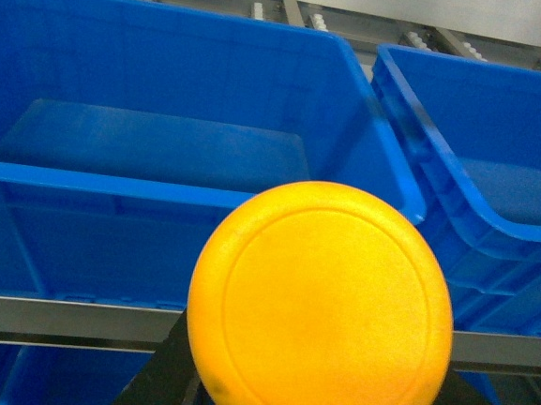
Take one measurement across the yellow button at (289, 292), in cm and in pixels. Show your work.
Physical span ≈ 4.5 cm
Endpoints: (188, 292), (448, 292)
Span in the image = 448 − 188 = 260 px
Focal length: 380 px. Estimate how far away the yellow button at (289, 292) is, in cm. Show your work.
Depth = focal length × physical span / span in the image = 380 × 4.5 / 260 = 6.6 cm
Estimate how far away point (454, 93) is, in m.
0.544
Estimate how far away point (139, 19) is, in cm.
46.3
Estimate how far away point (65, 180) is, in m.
0.225
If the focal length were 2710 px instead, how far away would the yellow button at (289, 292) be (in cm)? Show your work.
Depth = focal length × physical span / span in the image = 2710 × 4.5 / 260 = 46.9 cm
